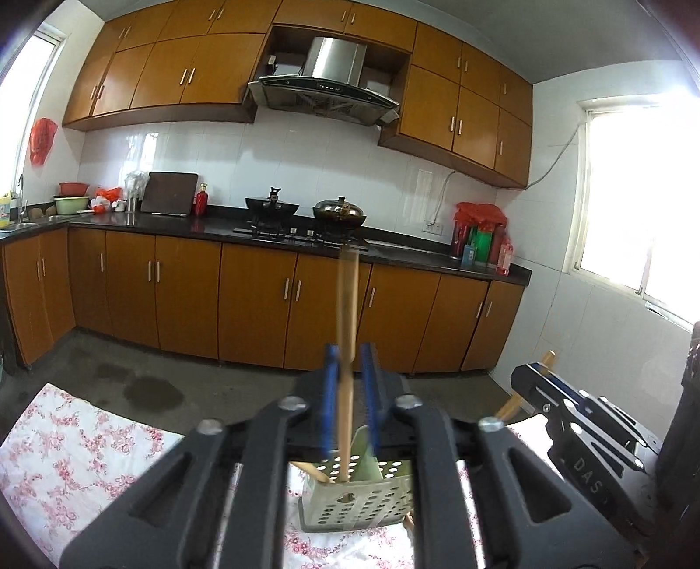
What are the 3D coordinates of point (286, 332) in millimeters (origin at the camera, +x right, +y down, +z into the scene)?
(-331, 249, 1395)

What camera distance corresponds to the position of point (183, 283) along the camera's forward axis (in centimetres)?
120.1

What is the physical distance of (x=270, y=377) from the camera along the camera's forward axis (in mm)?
1429

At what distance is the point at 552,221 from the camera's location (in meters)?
1.425

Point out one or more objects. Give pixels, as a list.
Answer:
- upright wooden chopstick (348,315)

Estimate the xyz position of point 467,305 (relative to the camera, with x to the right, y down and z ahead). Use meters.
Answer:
(0.743, 0.125, 1.566)

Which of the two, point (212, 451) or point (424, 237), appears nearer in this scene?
point (212, 451)

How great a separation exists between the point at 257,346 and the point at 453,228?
168.2cm

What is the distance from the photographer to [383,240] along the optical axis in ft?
6.347

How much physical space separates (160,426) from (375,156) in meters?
2.063

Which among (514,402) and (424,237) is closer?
(514,402)

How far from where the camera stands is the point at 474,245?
187.0 cm

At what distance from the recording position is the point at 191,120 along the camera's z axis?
4.552ft

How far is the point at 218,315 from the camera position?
1.292 m

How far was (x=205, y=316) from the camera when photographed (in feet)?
4.196

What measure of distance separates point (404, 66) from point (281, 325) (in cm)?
181.9

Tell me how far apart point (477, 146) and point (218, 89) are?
1.665 m

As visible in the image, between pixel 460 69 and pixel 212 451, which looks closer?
pixel 212 451
